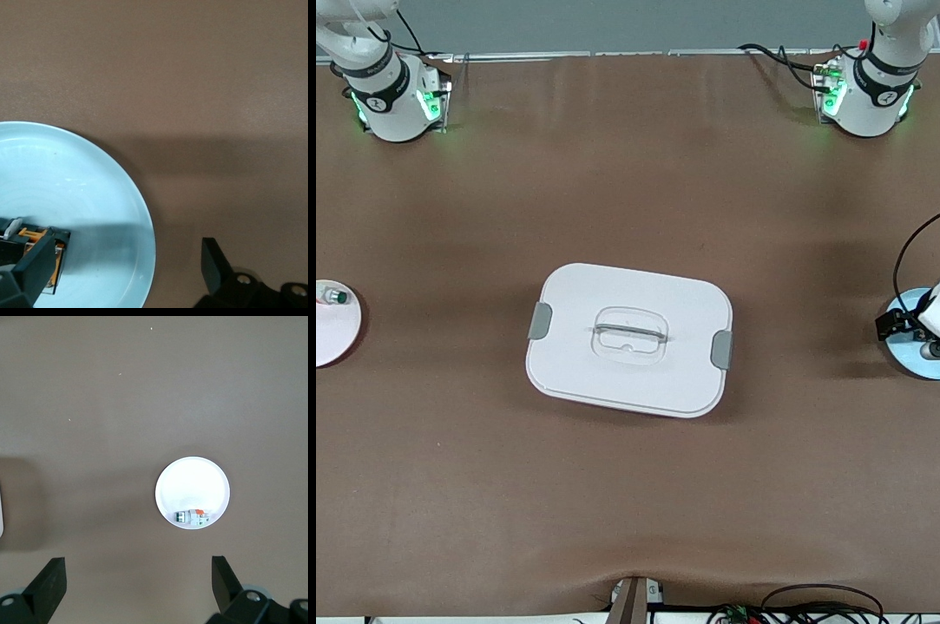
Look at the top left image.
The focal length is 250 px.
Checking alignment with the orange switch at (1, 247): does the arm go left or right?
Left.
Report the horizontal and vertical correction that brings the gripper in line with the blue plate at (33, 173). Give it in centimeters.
7.1 cm left and 4.8 cm up.
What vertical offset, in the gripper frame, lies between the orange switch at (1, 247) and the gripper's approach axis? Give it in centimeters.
0.5 cm up.
